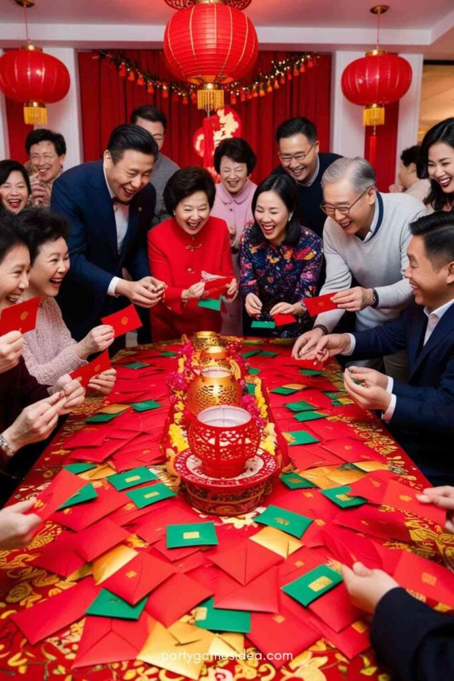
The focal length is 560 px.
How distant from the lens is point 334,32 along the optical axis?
498 cm

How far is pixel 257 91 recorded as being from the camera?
539 centimetres

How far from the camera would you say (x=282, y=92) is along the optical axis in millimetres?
5547

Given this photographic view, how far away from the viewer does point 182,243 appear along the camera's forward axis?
101 inches

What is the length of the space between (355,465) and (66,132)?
5067mm

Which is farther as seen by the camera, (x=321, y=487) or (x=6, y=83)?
(x=6, y=83)

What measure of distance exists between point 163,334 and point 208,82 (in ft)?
5.20

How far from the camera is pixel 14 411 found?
151 cm

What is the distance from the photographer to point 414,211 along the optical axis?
7.48ft

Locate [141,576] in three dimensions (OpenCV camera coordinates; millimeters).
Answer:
(-131, 360, 849)

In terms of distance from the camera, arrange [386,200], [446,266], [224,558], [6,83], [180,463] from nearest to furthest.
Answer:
[224,558], [180,463], [446,266], [386,200], [6,83]

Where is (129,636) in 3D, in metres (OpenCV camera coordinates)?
(-0.13, 0.40, 0.75)

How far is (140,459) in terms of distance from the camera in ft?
4.09

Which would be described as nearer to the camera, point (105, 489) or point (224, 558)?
point (224, 558)

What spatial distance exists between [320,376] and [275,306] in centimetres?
44

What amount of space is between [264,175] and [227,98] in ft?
2.69

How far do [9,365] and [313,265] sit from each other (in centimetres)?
152

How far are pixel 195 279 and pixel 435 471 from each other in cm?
142

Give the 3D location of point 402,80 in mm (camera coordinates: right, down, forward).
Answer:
(1394, -2067, 4418)

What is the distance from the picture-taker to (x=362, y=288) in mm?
2086

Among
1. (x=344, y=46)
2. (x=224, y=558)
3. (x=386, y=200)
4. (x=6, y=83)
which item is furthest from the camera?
(x=344, y=46)

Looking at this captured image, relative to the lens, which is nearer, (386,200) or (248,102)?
(386,200)

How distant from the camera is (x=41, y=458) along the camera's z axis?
1264 mm
